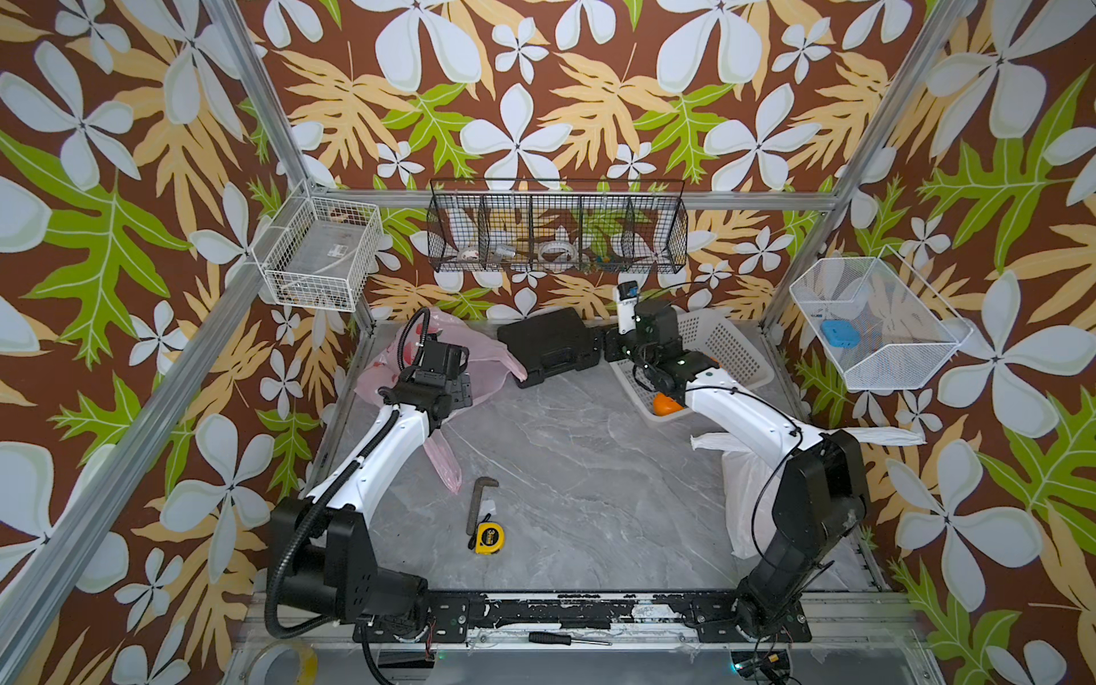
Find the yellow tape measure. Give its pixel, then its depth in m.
(490, 539), 0.823 m
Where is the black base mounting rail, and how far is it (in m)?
(714, 615), 0.758 m
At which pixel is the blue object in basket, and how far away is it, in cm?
(839, 333), 84.2 cm
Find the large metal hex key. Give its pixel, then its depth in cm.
(480, 483), 91.4 cm
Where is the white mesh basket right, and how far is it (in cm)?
(881, 329), 83.4 cm
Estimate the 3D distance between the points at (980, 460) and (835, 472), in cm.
33.3
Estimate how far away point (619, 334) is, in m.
0.78
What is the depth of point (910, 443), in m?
0.74
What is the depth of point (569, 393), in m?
1.08
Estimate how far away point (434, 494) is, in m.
0.90
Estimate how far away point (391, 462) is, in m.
0.52
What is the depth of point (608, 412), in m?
1.04
